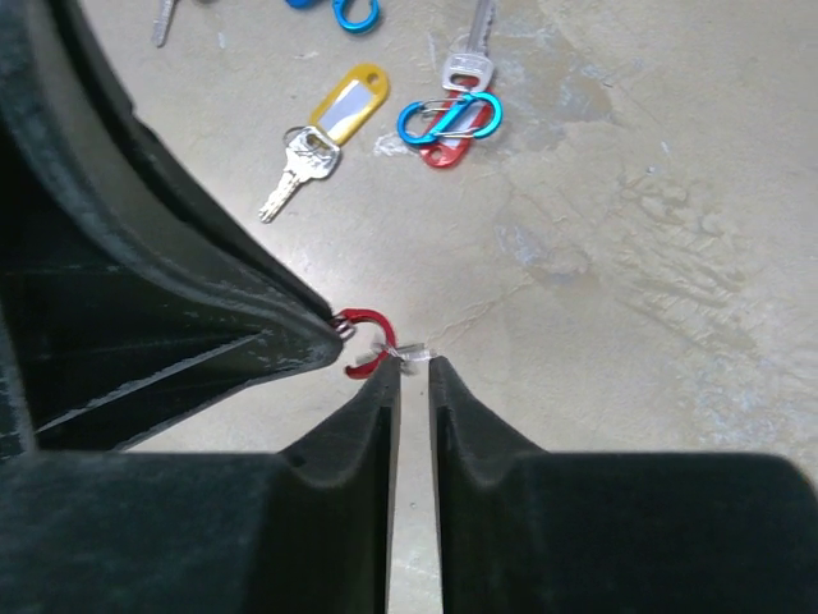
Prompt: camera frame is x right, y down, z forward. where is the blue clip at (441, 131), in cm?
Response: (1.2, -8.8, 24.2)

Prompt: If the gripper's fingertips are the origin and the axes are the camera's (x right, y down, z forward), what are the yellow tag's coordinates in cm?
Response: (-2.7, -12.7, 10.3)

